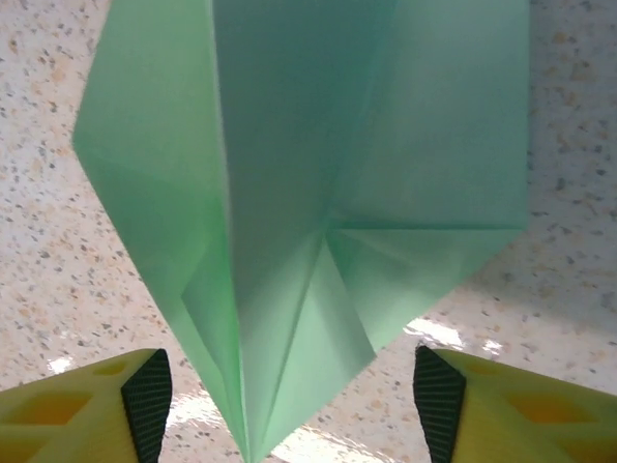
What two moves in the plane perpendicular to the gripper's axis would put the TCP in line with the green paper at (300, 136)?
To line the gripper up with the green paper at (300, 136) in its own frame, it should move 0.2 centimeters to the right and 4.4 centimeters up.
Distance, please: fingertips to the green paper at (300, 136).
Distance from the claw tips to the green paper at (300, 136) is estimated at 5.9 centimeters.
